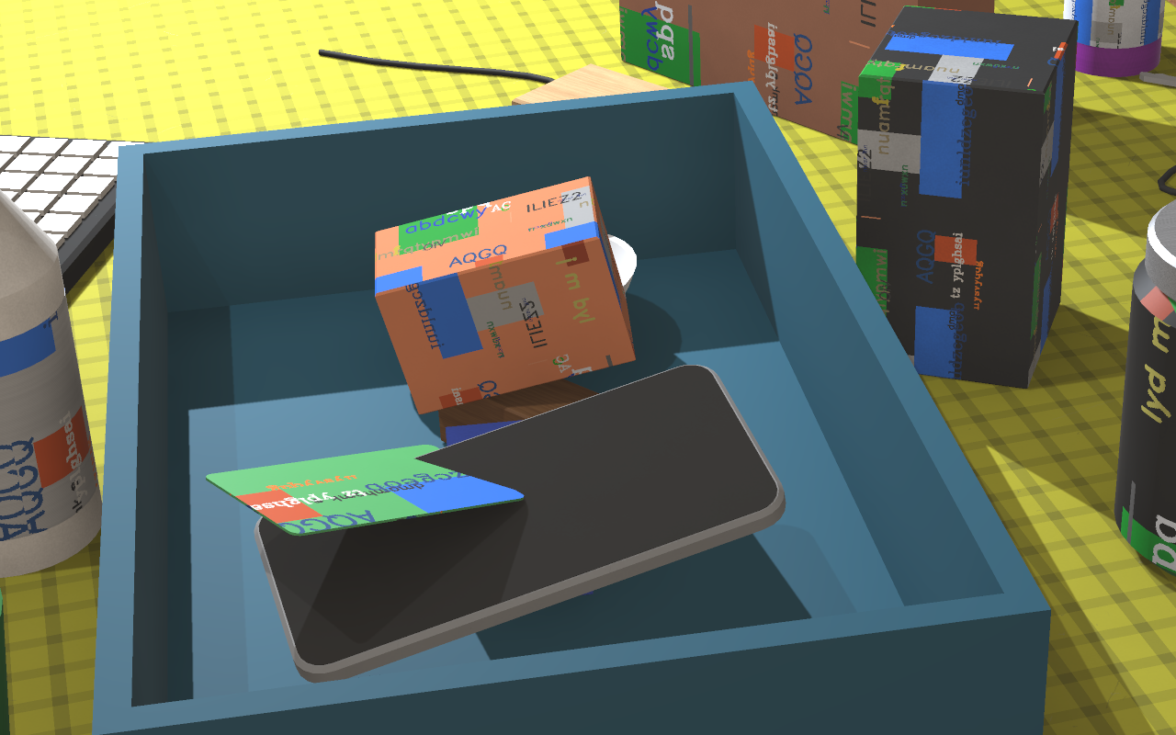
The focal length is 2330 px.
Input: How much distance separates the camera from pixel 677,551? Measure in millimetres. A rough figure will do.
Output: 713
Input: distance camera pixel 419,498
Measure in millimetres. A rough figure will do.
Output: 722
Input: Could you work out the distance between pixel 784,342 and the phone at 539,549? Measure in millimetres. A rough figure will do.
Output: 224
